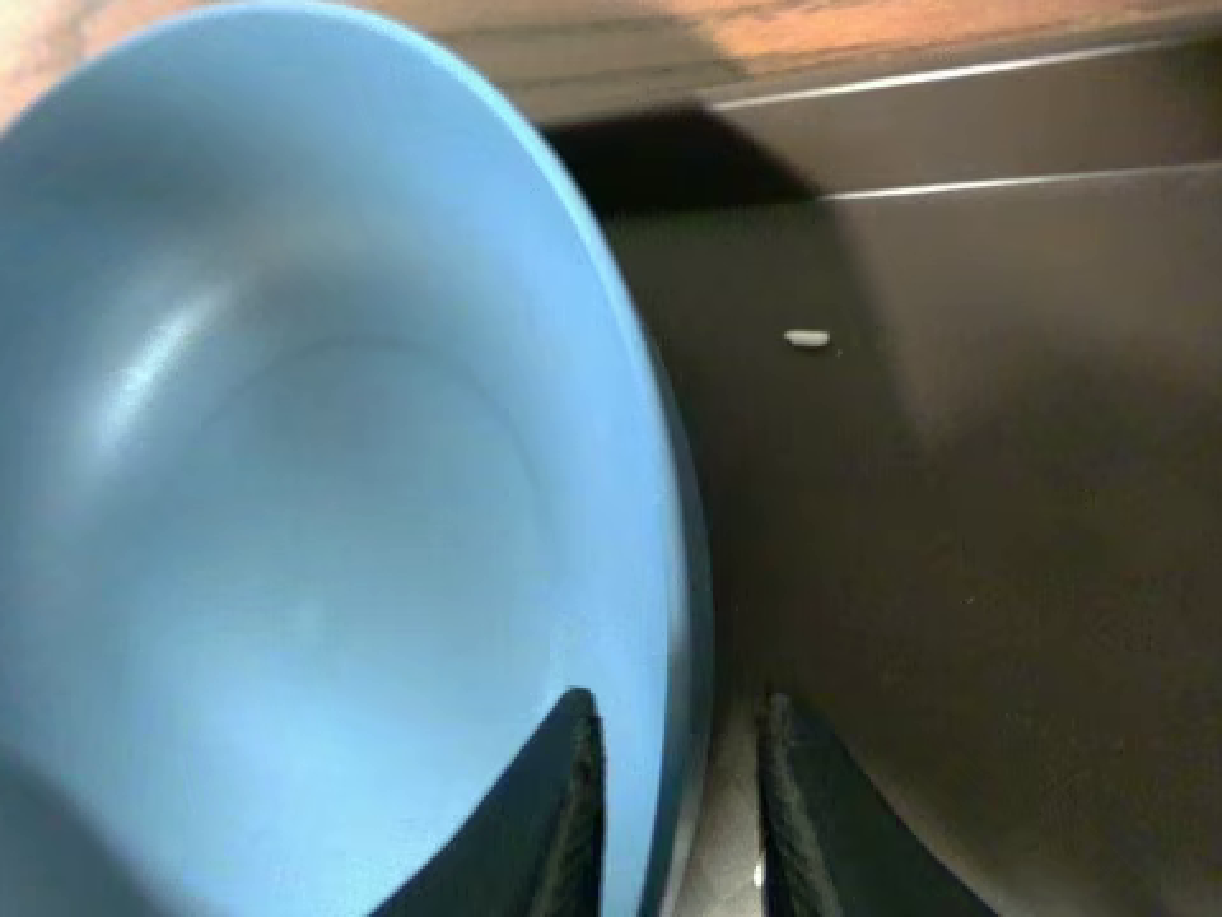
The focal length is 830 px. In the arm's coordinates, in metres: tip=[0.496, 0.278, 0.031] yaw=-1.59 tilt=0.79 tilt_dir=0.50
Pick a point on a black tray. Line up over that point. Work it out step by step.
Black tray: at (1098, 500)
Where the gripper would land: (766, 732)
Gap right in the picture: about 0.047 m
Gap up in the picture: about 0.032 m
Picture right, in the arm's axes = (cos(yaw), sin(yaw)) = (cos(-1.59), sin(-1.59)) = (-0.019, -1.000)
Picture up, in the arm's axes = (-sin(yaw), cos(yaw)) = (1.000, -0.019)
Move = gap right * picture right + gap up * picture up = 0.047 * (-0.019, -1.000) + 0.032 * (1.000, -0.019) = (0.031, -0.048) m
Goal = tip + move = (0.496, 0.278) + (0.031, -0.048) = (0.527, 0.230) m
Length of the move = sqrt(0.031^2 + (-0.048)^2) = 0.057 m
Lined up already (within 0.02 m)? 0.057 >= 0.02, so no
